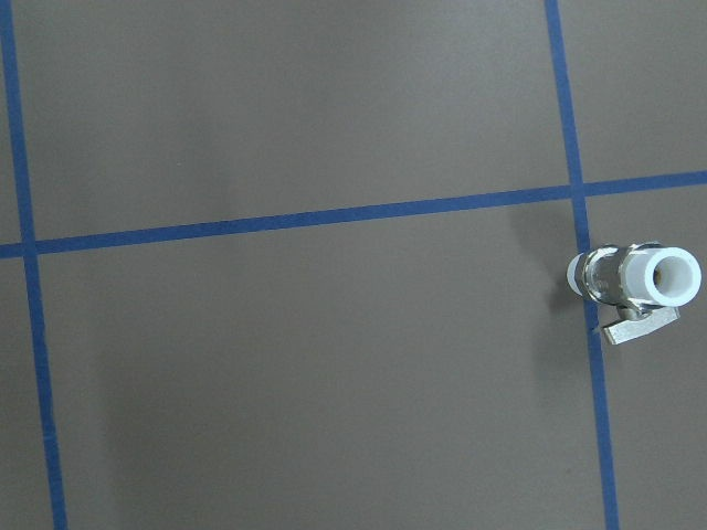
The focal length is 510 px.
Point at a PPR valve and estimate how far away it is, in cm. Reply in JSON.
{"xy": [646, 278], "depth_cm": 28.7}
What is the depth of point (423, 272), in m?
0.38
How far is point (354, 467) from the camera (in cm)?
37.4
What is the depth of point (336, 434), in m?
0.37
